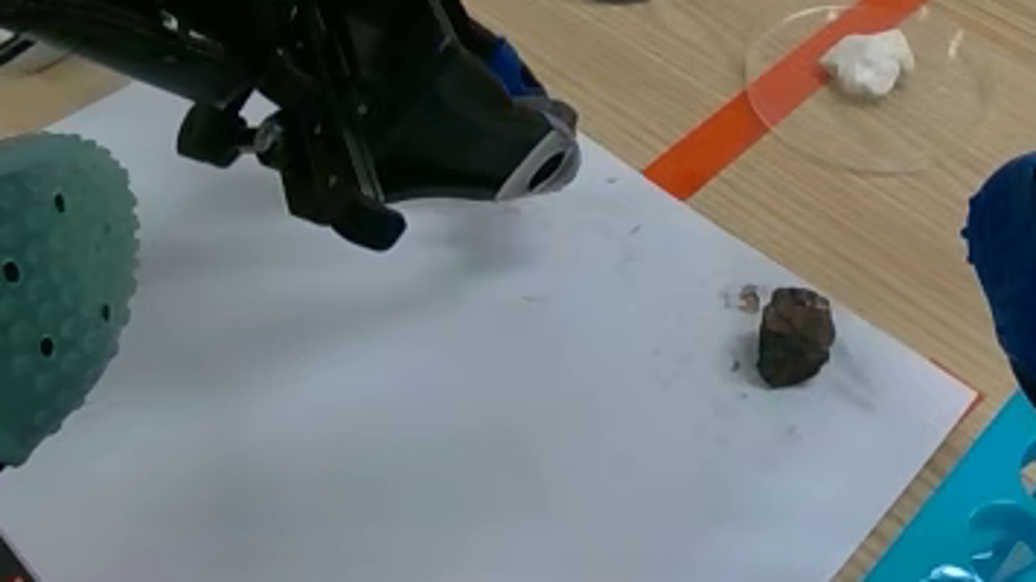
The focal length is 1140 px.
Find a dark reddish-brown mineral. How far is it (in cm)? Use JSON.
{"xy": [795, 321], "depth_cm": 33.0}
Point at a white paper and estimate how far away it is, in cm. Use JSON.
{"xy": [432, 531], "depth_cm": 30.4}
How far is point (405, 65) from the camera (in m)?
0.287
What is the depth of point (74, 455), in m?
0.315
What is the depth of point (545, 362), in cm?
34.1
